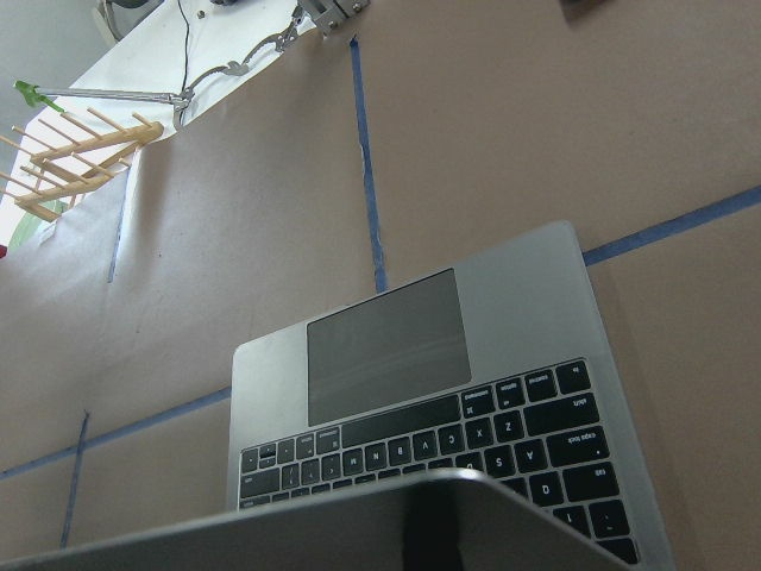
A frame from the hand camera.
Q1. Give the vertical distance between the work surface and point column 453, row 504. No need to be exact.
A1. 20 centimetres

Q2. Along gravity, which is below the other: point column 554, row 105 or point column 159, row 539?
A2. point column 554, row 105

